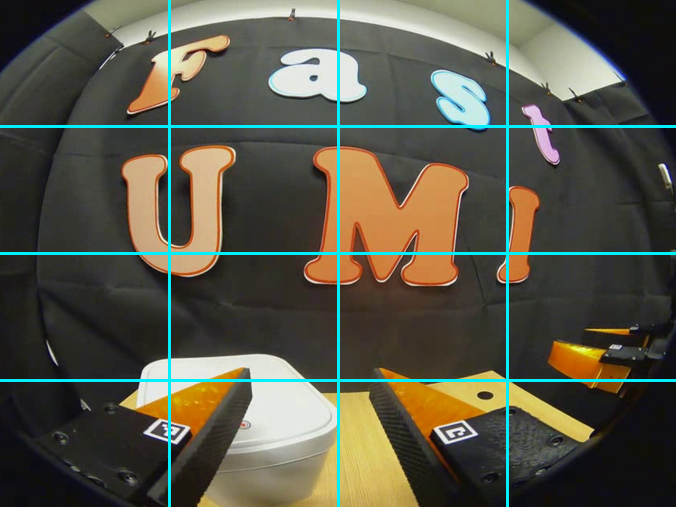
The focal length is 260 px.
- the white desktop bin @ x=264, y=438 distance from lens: 7.2 inches
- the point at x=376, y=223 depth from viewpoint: 21.6 inches
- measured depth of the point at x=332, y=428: 8.5 inches
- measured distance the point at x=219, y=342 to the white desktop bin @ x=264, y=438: 17.8 inches
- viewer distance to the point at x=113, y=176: 16.7 inches
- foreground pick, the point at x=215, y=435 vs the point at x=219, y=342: The point at x=215, y=435
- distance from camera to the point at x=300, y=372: 24.4 inches
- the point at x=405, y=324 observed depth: 24.6 inches
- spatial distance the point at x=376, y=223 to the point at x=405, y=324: 12.1 inches
